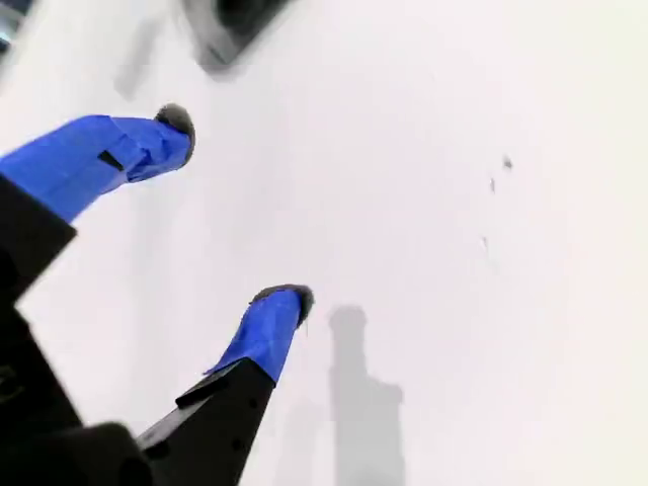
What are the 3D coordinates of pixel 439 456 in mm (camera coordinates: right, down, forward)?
(38, 73, 158)

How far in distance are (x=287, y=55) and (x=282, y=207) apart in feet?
0.280

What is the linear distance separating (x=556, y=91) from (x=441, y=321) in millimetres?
90

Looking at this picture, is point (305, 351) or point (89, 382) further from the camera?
point (89, 382)

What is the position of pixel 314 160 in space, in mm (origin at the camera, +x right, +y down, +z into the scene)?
(-6, -40, 222)

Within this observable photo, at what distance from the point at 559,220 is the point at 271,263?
12.7cm

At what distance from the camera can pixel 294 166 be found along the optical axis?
228mm

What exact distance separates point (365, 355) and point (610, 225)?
0.098 meters

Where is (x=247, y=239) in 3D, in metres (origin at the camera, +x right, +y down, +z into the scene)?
(-0.041, -0.001, 0.236)

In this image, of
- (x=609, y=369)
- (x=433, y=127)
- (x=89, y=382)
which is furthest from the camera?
(x=89, y=382)

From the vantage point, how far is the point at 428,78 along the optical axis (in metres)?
0.193

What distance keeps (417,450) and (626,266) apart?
0.300ft

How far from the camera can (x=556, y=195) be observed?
0.154m

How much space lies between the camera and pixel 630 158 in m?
0.143

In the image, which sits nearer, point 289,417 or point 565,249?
point 565,249

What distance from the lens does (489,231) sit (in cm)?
16.5

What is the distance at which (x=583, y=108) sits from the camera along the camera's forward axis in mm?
154

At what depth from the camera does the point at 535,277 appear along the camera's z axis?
153 mm

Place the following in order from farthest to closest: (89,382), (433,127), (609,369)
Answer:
1. (89,382)
2. (433,127)
3. (609,369)

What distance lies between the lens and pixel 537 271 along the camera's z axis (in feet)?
0.502

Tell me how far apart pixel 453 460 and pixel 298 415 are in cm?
6.9

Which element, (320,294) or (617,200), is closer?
(617,200)

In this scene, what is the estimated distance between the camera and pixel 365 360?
0.184m
